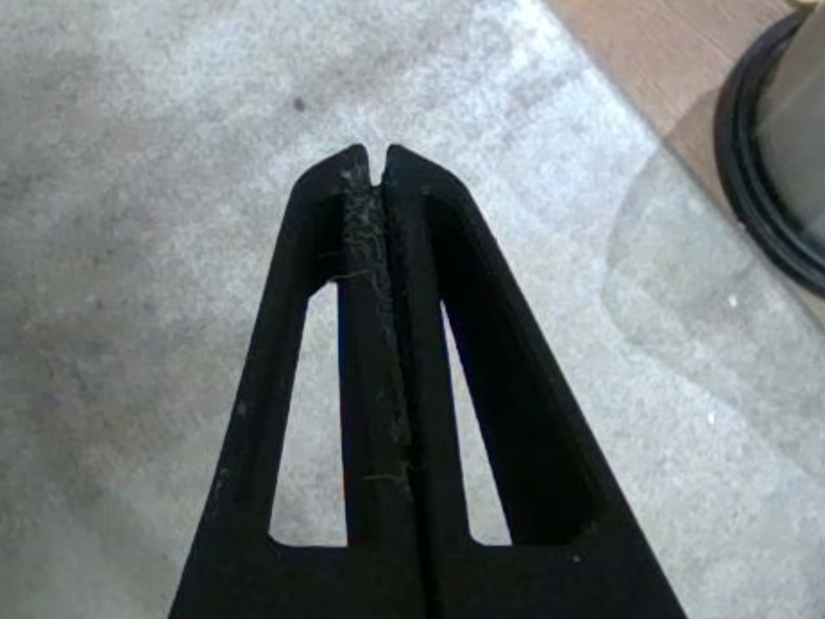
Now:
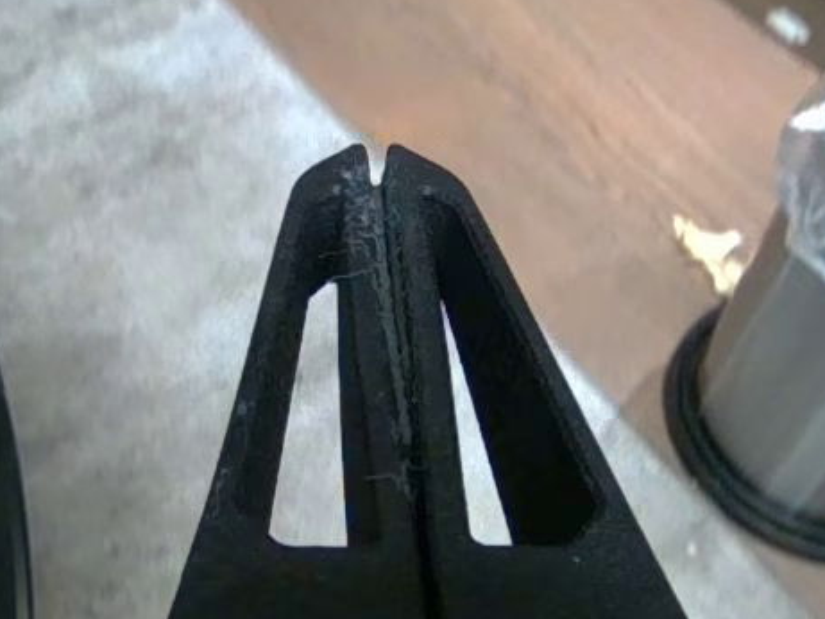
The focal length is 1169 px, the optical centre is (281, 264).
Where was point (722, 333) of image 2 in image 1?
[793, 59]
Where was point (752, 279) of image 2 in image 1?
out of view
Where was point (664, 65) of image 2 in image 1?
out of view
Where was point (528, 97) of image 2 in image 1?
out of view
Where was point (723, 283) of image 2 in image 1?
out of view
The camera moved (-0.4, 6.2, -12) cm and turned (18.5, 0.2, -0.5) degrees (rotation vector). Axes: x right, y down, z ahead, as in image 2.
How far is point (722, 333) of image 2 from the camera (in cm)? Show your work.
Same point in image 1: (793, 59)
Lens distortion: small
Corrected for the turn = (793, 59) rotated by (-18.5, -0.2, 0.5) degrees = (787, 444)
Shift in y = 444 - 333 = 111 px
Pixels from centre = 444 - 264 = 180 px
Depth = (focal length * move down - pixels from centre * move ahead) / shift = (1169 * 6.2 - 180 * (-12)) / 111 = (7247.8 - (-2160)) / 111 = 9407.8 / 111 = 84.8 cm
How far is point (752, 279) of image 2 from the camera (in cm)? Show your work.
Same point in image 1: out of view, so can't triangulate
Depth: about 78.8 cm
